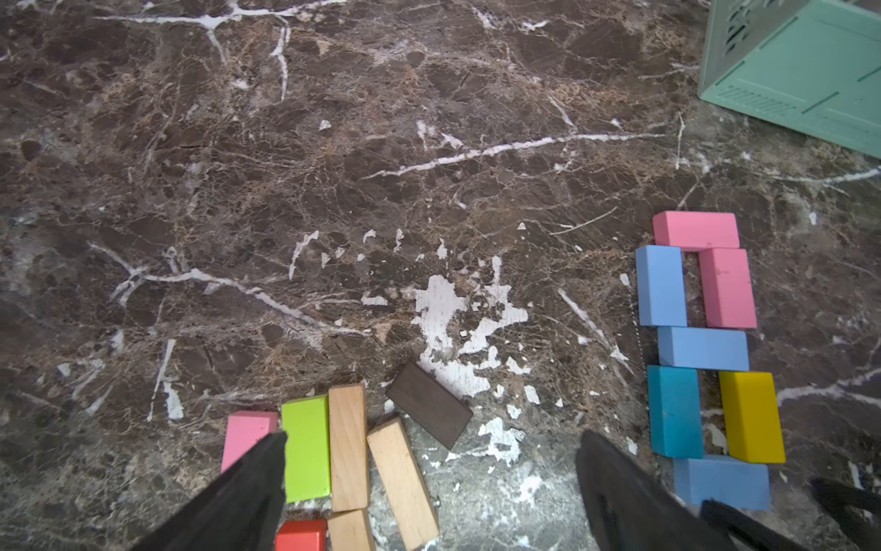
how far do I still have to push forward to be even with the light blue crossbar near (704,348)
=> About 12.7 centimetres.
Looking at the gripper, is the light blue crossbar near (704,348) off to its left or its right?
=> Right.
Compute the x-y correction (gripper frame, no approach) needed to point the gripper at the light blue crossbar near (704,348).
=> 21.3 centimetres to the right, then 6.8 centimetres down.
